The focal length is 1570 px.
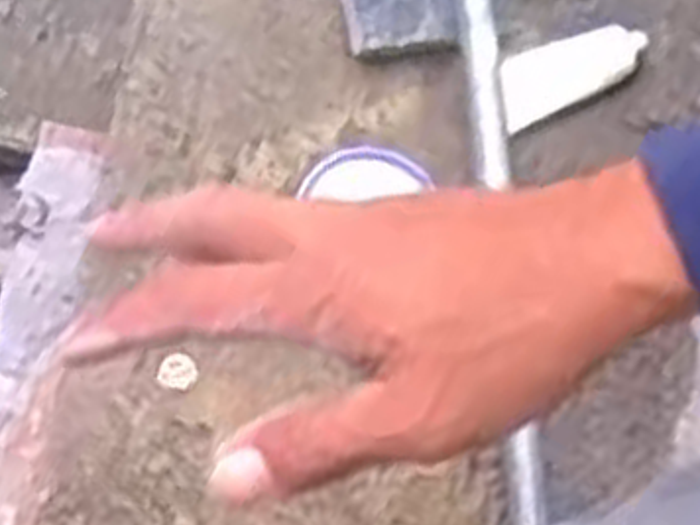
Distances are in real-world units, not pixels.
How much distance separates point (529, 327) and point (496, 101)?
1.866ft

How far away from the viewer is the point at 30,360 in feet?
4.116

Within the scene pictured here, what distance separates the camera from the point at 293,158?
101.0 centimetres

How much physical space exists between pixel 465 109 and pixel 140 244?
525 mm

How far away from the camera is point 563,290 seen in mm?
460

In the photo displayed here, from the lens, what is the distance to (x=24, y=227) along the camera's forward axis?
51.71 inches

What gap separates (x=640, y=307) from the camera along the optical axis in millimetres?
461

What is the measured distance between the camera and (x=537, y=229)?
474 millimetres

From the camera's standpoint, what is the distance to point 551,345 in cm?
46.2

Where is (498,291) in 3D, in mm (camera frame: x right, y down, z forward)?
(42, 9, 466)

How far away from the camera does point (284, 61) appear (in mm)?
1026

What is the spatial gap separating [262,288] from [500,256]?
0.071 metres

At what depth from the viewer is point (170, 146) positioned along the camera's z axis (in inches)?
39.38

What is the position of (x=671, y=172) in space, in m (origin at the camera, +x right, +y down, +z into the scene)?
(0.087, -0.024, 0.460)

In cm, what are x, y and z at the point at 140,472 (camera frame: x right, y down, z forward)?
(-12.6, 12.7, 94.2)

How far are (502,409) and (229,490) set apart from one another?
88 mm
